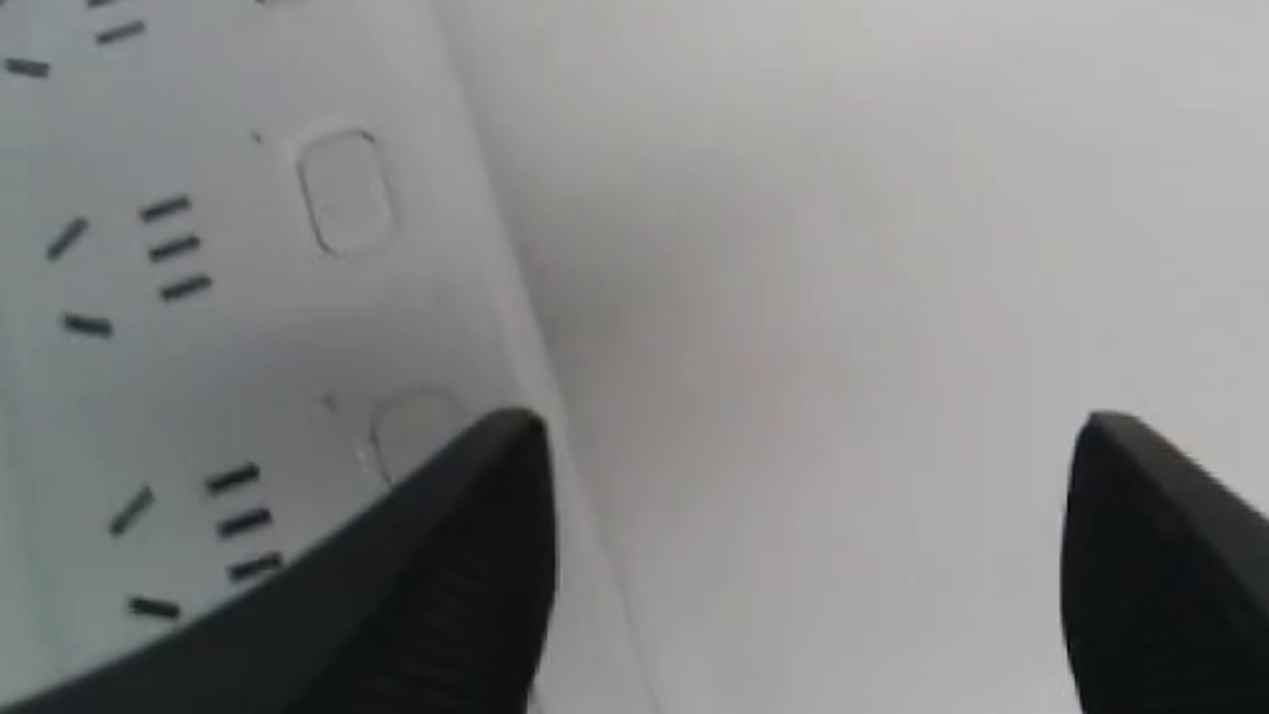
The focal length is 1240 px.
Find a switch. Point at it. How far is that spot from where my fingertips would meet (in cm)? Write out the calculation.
Where the fingertips would meet: at (808, 568), depth ~ 12.0 cm
Switch: at (344, 175), depth ~ 18.4 cm
Ahead = object depth - fingertip depth = 18.4 - 12.0 = 6.4 cm
Right of the fingertips ~ -6.8 cm
Down from the fingertips ~ -4.0 cm
Straight-line distance = sqrt(ahead**2 + right**2 + down**2) = sqrt(6.4**2 + (-6.8)**2 + (-4.0)**2) = 10.2 cm
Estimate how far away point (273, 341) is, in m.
0.179
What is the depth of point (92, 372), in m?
0.178
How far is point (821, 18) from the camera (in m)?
0.217
